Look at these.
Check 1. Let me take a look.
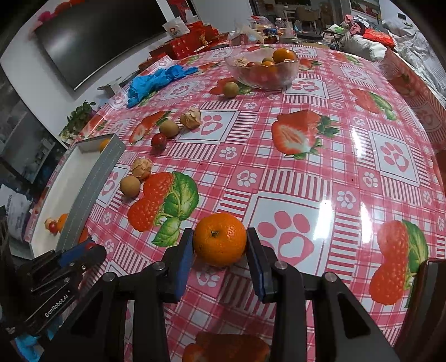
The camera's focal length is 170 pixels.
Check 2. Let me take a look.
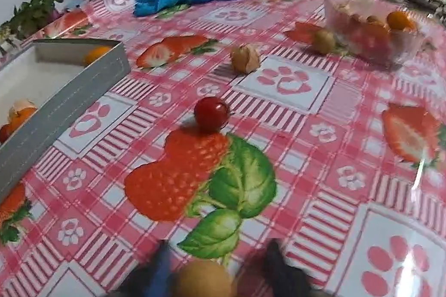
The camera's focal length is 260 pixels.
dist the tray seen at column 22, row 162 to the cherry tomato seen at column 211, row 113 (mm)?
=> roughly 155 millimetres
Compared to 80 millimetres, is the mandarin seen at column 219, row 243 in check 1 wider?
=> no
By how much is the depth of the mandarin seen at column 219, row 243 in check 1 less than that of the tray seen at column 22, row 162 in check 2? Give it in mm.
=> 70 millimetres
